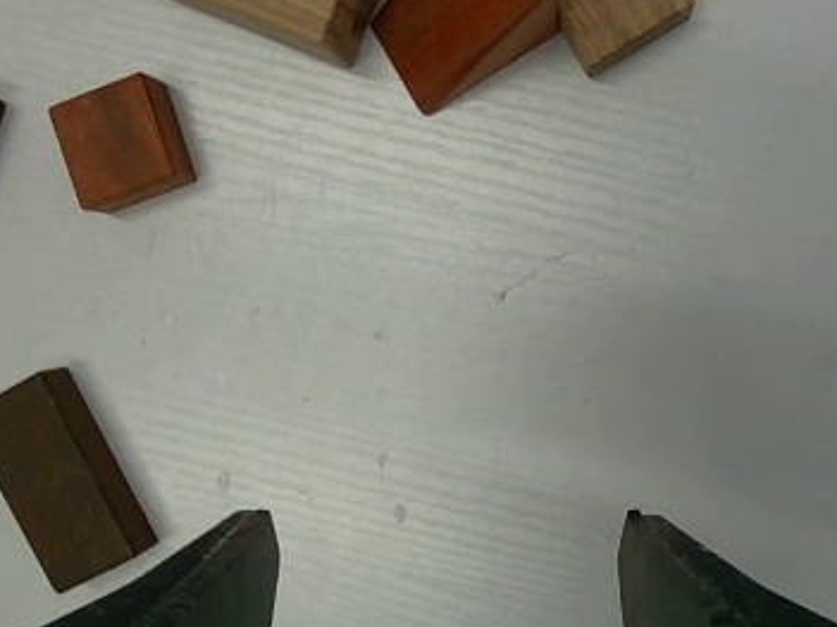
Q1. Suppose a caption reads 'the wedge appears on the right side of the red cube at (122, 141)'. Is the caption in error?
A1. no

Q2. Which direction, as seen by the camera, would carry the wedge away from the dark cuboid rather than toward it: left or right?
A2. right

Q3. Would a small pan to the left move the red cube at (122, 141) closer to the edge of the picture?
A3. no

